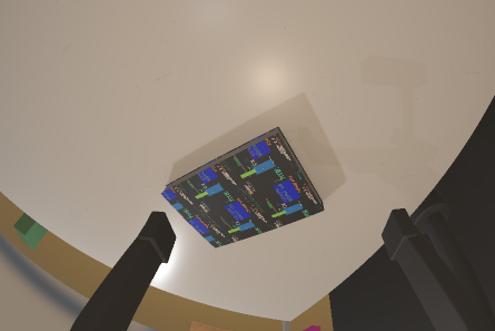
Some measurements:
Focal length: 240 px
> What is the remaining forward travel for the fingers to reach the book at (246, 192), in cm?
19.7cm along the approach axis.
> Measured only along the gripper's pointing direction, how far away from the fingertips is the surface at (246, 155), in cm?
19.9cm forward.
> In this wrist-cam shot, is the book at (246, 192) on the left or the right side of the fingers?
Going by the photo, left.
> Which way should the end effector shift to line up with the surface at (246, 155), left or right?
Left.
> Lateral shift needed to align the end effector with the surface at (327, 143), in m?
Roughly 0.072m right for the surface at (327, 143).
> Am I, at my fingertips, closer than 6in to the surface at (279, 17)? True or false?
False
